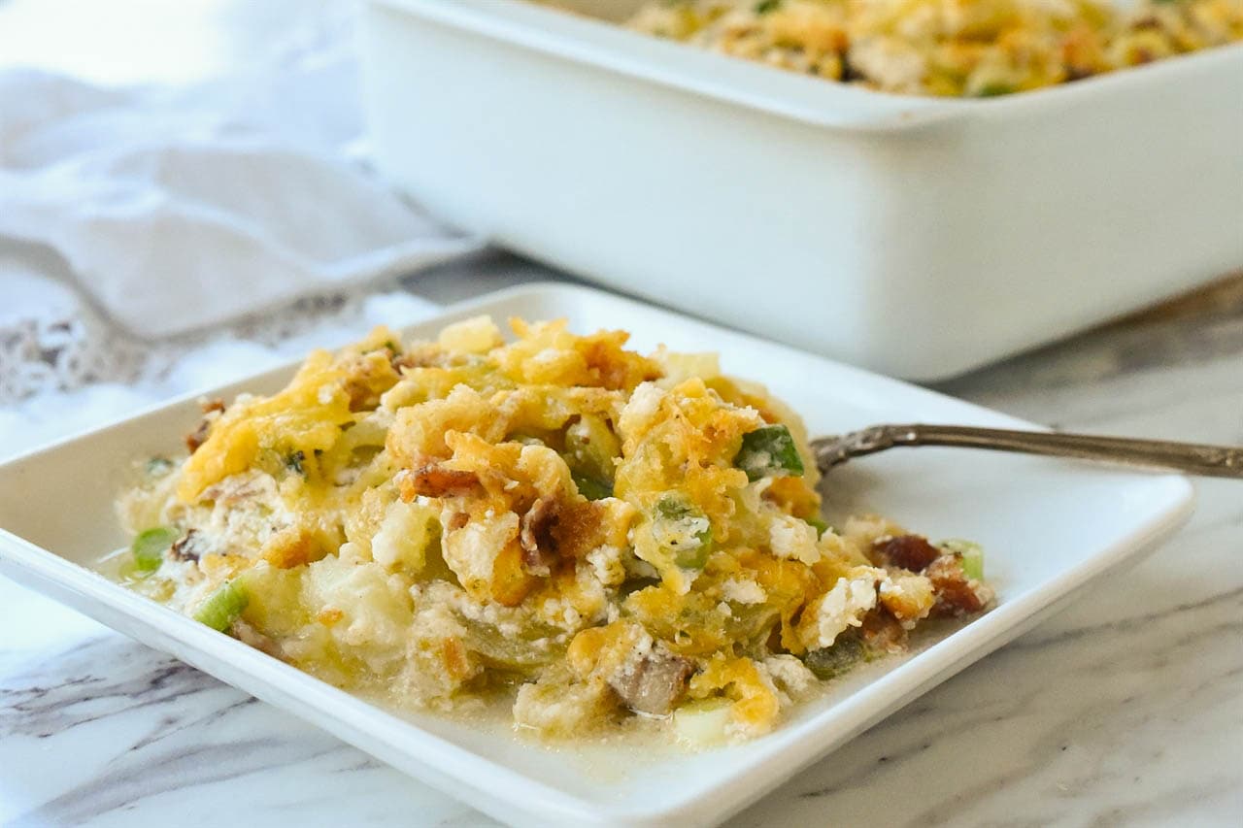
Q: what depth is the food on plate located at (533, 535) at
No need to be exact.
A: 37cm
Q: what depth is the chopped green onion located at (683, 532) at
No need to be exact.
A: 36cm
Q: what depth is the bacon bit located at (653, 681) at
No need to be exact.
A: 36cm
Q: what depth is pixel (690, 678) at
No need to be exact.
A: 36cm
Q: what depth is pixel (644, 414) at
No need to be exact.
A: 38cm
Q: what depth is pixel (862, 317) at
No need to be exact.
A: 49cm
